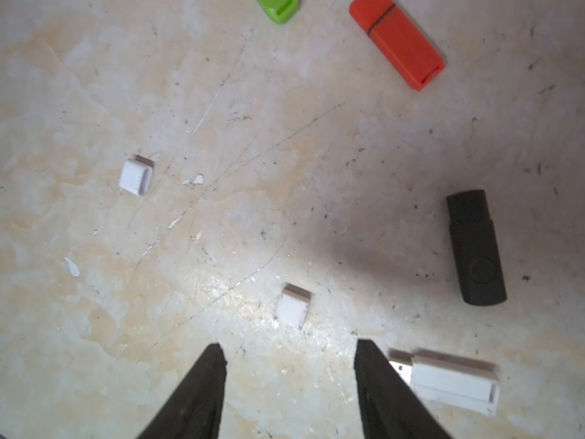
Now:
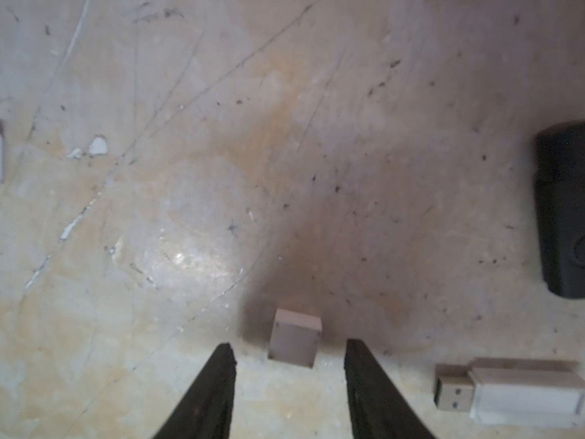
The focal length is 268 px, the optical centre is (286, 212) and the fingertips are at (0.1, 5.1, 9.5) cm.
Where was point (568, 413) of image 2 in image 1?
[484, 401]
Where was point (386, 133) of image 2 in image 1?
[355, 187]
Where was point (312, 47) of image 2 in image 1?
[316, 138]
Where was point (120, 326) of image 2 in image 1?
[188, 287]
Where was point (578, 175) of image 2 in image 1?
[469, 221]
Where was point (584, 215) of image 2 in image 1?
[476, 248]
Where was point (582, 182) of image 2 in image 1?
[472, 226]
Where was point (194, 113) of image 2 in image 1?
[250, 166]
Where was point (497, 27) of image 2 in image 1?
[420, 135]
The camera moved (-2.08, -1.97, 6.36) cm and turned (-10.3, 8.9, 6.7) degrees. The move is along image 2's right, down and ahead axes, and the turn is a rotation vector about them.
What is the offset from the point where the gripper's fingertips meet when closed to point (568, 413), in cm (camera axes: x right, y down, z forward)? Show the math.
Match in image 1: (484, 401)
Lens distortion: small
Corrected for the turn = (484, 401) rotated by (10.3, -8.9, -6.7) degrees = (426, 306)
Disparity in x = 426 - 568 = -142 px
Pixels from centre = 426 - 286 = 140 px
Depth = (focal length * move right - pixels from centre * move ahead) / disparity = (268 * (-2.08) - 140 * 6.36) / (-142) = (-557.44 - 890.4) / (-142) = -1447.84 / (-142) = 10.2 cm
Right of the camera ≈ 10.7 cm
Down from the camera ≈ 7.2 cm
From the fingertips = (right, down, depth) - fingertips = (10.7, 7.2, 10.2) - (0.1, 5.1, 9.5) = (10.6, 2.1, 0.7) cm
Between the fingers? no
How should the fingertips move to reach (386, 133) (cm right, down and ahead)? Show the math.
Match in image 1: (355, 187)
Lens distortion: small
Corrected for the turn = (355, 187) rotated by (10.3, -8.9, -6.7) degrees = (307, 133)
Disparity in x = 307 - 386 = -79 px
Pixels from centre = 307 - 286 = 21 px
Depth = (focal length * move right - pixels from centre * move ahead) / disparity = (268 * (-2.08) - 21 * 6.36) / (-79) = (-557.44 - 133.56) / (-79) = -691 / (-79) = 8.7 cm
Right of the camera ≈ 3.2 cm
Down from the camera ≈ -2.4 cm
From the fingertips = (right, down, depth) - fingertips = (3.2, -2.4, 8.7) - (0.1, 5.1, 9.5) = (3.1, -7.5, -0.8) cm
Between the fingers? no
